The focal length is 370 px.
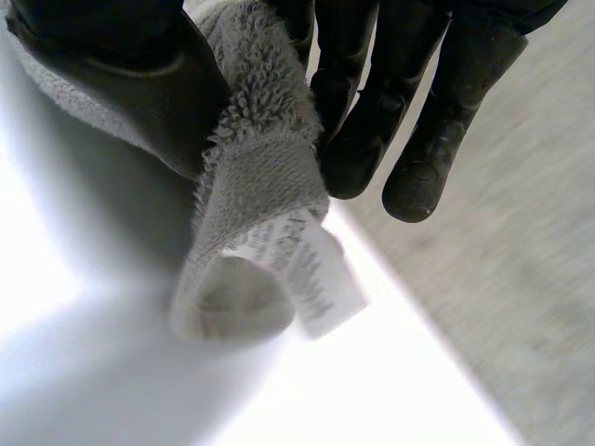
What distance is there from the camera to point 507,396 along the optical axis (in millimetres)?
512

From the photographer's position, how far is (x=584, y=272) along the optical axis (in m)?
0.466

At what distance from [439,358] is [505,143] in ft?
1.019

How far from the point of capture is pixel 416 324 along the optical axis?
514mm

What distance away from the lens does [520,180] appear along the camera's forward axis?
50.0 centimetres

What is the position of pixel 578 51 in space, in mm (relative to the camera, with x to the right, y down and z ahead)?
(365, -216, 466)

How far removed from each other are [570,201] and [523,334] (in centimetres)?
19.1

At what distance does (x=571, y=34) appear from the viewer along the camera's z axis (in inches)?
18.47

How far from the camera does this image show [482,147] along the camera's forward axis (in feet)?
1.717

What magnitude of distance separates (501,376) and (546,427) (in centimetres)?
7.8

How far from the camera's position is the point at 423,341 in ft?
1.617

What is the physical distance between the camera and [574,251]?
471mm

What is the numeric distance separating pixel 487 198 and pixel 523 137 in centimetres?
9.3

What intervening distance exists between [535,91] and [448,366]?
1.282 ft

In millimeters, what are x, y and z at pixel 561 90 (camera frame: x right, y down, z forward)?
(350, -170, 475)

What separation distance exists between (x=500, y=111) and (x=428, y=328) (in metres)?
0.327

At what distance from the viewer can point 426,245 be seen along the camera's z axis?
0.566m

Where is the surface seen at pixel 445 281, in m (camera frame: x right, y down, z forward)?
(0.229, 0.092, 0.552)
